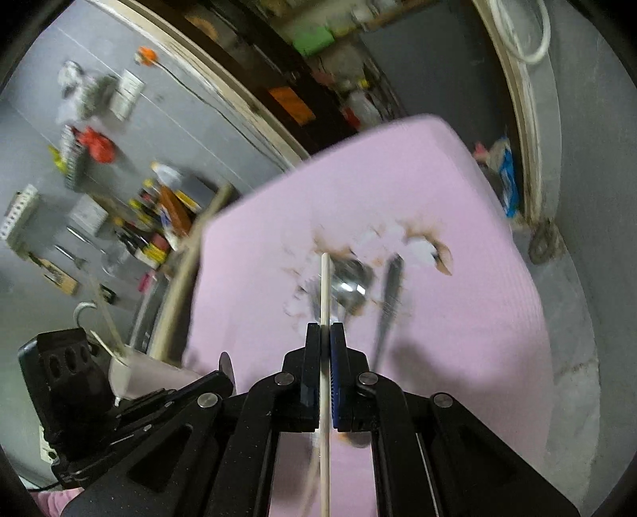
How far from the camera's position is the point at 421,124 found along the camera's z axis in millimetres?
275

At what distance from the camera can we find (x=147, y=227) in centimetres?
77.7

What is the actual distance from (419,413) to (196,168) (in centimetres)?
86.6

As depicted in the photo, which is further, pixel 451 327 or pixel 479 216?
pixel 479 216

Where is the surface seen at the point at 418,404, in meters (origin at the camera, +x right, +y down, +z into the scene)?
(0.033, 0.045, 0.067)

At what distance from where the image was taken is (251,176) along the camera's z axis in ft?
2.39

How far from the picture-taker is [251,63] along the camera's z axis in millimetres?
951

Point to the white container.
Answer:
(127,370)

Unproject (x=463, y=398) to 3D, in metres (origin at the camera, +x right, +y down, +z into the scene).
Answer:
(0.092, 0.084, 0.121)

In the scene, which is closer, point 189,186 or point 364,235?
point 364,235

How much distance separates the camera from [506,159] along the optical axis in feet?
2.23

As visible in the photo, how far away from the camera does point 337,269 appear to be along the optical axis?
0.760 ft

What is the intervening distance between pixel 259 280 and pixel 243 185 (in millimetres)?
545

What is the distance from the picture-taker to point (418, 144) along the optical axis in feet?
0.86

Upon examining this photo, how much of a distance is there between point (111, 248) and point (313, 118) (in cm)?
125.6

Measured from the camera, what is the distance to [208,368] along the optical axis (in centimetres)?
31.3

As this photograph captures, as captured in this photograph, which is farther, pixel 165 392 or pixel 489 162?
pixel 489 162

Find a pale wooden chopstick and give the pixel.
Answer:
(325, 278)

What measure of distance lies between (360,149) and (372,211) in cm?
12.1
